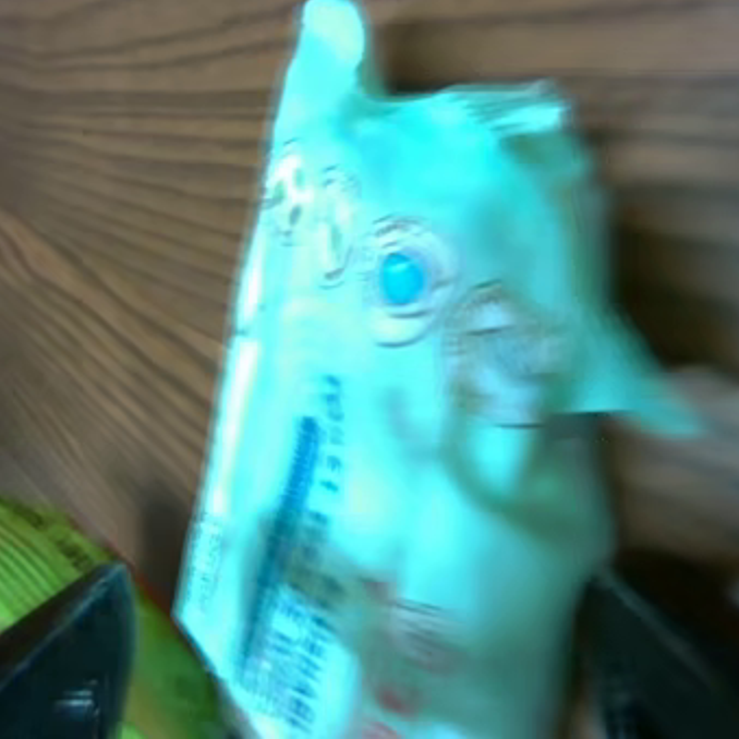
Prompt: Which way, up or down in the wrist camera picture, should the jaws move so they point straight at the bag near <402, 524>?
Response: Up

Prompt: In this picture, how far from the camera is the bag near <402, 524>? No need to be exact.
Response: 8cm

